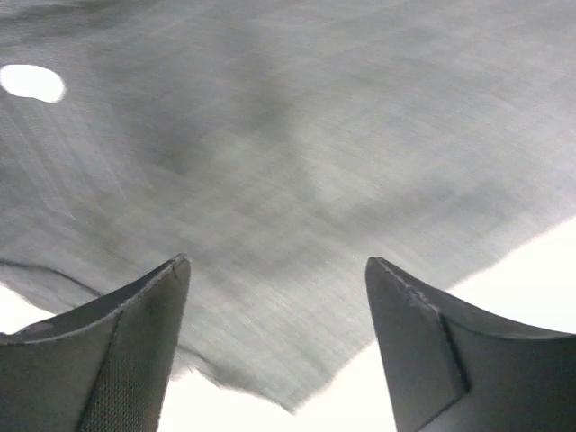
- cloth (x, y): column 288, row 162
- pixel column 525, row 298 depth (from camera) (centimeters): 28.2
